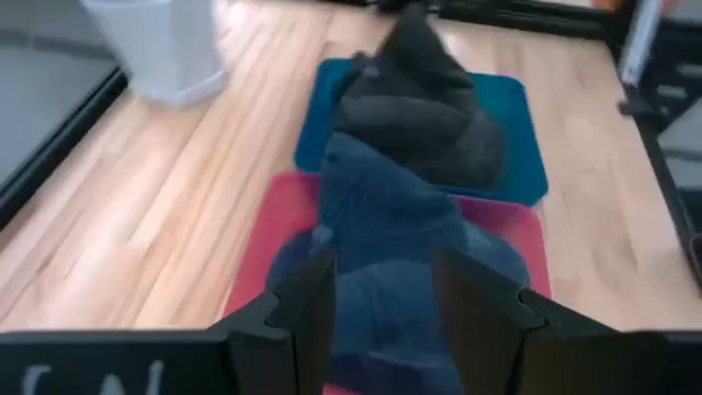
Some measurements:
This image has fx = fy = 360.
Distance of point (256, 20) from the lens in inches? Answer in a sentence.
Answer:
Point (256, 20) appears at a camera distance of 24.9 in.
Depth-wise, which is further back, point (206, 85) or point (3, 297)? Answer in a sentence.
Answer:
Of the pair point (206, 85) and point (3, 297), the one farther out is point (206, 85).
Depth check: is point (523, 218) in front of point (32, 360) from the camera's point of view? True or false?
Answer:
False
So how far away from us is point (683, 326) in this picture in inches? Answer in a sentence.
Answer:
Measured from the camera, point (683, 326) is 13.7 in away.
